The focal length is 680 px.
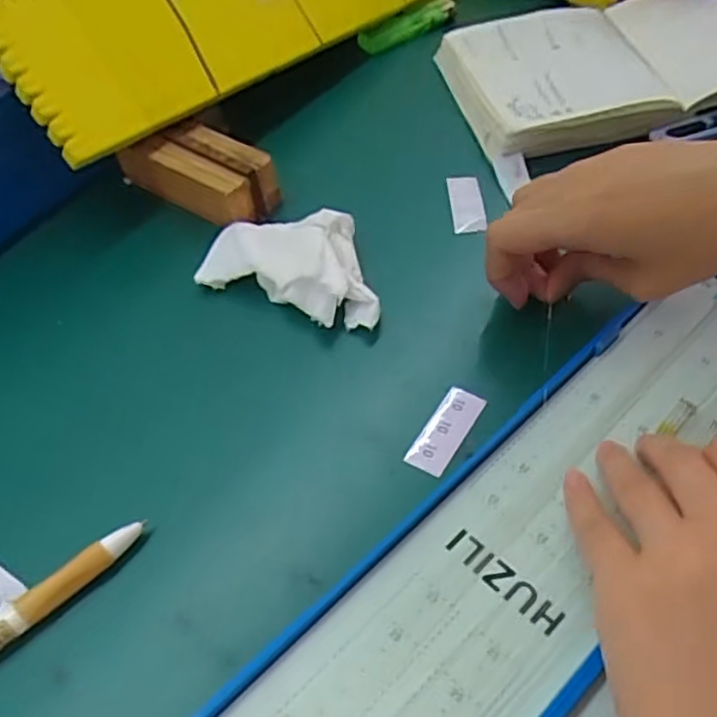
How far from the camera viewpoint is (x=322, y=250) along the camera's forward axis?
0.368 m

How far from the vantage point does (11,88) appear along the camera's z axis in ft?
1.229

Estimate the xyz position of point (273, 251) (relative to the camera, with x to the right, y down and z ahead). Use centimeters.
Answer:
(-4.4, -5.5, 37.2)

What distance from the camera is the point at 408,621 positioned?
251mm

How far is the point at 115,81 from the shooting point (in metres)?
0.392

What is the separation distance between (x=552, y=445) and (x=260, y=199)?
0.215m

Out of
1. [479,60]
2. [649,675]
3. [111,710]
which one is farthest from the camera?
[479,60]

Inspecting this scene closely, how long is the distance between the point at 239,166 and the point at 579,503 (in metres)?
0.256

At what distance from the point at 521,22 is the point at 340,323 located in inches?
10.90

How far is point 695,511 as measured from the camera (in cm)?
21.6

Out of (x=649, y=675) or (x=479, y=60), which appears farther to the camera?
(x=479, y=60)

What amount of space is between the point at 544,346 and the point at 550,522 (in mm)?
118

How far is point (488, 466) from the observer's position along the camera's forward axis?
0.945 ft

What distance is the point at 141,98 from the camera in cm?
39.8

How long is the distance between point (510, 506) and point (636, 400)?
0.264ft

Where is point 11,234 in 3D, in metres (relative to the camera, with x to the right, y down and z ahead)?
(-0.191, -0.067, 0.402)

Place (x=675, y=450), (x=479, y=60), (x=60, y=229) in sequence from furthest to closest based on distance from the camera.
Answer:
1. (x=479, y=60)
2. (x=60, y=229)
3. (x=675, y=450)

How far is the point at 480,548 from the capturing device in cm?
26.6

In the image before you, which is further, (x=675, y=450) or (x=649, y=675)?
(x=675, y=450)

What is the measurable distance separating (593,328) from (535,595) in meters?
0.163

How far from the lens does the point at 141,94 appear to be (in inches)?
15.68

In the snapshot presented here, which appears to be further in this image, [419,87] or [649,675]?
[419,87]

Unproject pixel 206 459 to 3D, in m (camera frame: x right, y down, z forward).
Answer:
(-0.094, 0.064, 0.430)
